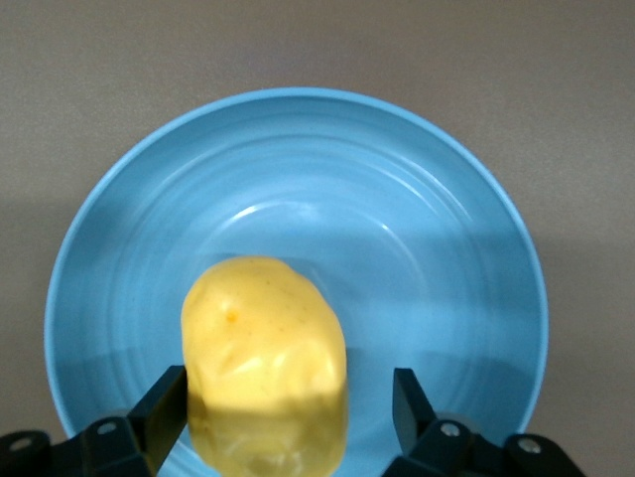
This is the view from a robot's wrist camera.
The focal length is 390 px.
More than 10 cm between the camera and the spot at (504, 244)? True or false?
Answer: true
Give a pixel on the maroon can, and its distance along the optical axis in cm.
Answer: No maroon can in view, so I can't say.
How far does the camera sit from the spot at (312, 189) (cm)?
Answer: The depth is 16.4 cm.
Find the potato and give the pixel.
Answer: (265, 358)
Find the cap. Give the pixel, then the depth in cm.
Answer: No cap in view, so I can't say.
